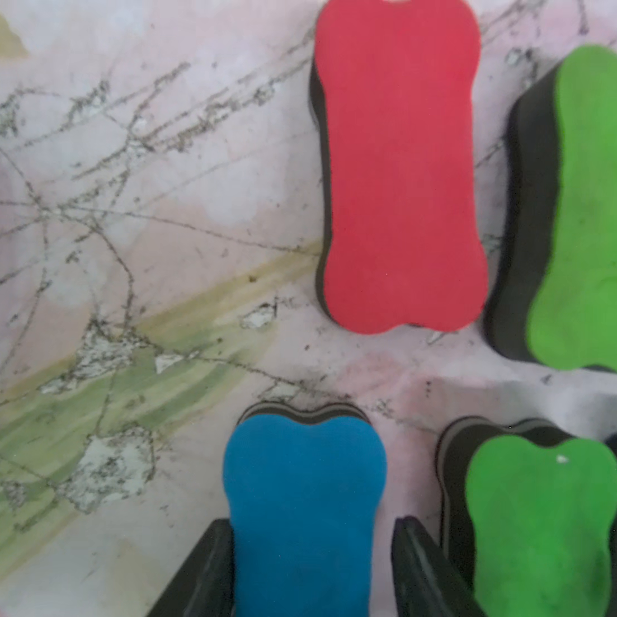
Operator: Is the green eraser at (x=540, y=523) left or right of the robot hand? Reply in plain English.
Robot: To bring the tool in line with the green eraser at (x=540, y=523), nudge it right.
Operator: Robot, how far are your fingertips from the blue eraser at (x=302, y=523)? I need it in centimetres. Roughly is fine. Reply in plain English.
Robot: Measured from the fingertips, the blue eraser at (x=302, y=523) is 1 centimetre away.
